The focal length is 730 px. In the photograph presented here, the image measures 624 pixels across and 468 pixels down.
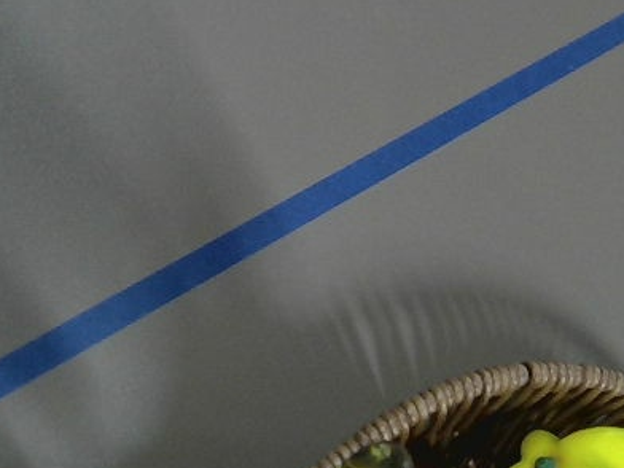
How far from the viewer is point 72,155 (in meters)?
0.211

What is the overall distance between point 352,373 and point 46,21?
14.3 centimetres

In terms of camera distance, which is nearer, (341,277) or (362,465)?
(362,465)

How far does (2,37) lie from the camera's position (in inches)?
8.05

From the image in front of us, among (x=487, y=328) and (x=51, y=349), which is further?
(x=487, y=328)

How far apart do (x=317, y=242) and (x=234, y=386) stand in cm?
5.3

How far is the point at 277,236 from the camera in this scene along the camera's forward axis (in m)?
0.235

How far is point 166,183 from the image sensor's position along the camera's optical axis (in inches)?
8.71

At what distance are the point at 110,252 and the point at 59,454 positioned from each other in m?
0.060

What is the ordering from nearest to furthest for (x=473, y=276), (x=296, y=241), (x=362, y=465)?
(x=362, y=465)
(x=296, y=241)
(x=473, y=276)

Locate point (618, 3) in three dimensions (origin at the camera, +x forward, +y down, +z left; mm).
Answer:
(289, -89, -118)

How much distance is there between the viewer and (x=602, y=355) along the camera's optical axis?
283 millimetres

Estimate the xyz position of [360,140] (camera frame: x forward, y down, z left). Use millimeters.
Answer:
(246, -31, -16)

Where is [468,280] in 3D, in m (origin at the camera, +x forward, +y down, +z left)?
(0.261, 0.017, -0.055)

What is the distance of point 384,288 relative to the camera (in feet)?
0.814

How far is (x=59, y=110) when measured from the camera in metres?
0.210

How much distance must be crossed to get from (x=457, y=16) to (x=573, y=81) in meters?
0.054

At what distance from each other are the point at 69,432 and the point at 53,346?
25 mm

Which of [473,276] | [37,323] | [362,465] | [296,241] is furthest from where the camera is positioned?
[473,276]

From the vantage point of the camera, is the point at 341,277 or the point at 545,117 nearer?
the point at 341,277

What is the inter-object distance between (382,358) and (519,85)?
0.112m

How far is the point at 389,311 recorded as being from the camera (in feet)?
0.816

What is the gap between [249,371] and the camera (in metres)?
0.230
